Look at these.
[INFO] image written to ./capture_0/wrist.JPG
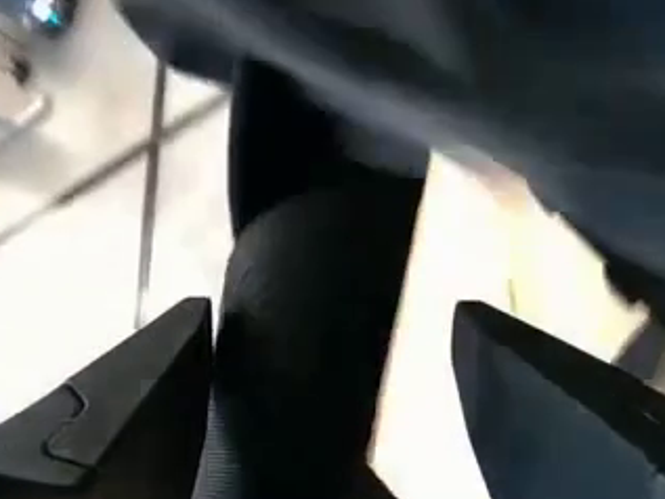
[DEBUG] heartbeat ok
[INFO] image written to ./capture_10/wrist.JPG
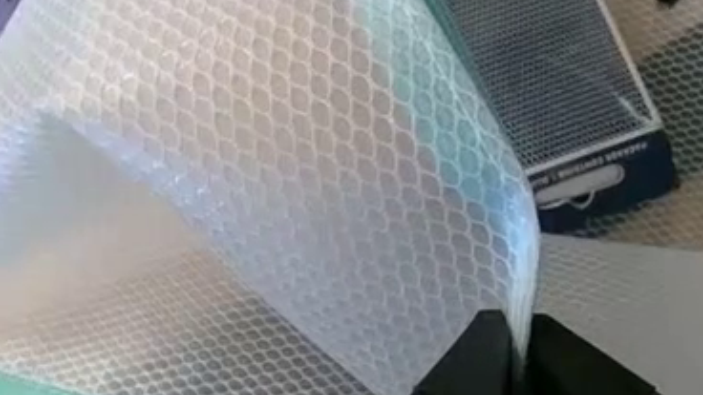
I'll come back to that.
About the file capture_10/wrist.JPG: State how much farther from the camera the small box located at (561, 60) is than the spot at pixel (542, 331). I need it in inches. 4.7
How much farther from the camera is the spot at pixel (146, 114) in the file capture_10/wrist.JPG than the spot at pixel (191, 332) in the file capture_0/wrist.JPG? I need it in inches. 2.0
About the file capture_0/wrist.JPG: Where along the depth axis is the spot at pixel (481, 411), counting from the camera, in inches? 3.8
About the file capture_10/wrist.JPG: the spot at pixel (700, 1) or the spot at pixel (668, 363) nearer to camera spot at pixel (668, 363)
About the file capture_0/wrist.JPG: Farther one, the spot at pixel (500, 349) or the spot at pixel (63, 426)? spot at pixel (500, 349)
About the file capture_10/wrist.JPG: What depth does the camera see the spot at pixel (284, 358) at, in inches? 7.4
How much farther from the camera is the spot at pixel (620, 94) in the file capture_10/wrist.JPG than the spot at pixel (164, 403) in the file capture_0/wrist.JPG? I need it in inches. 4.9
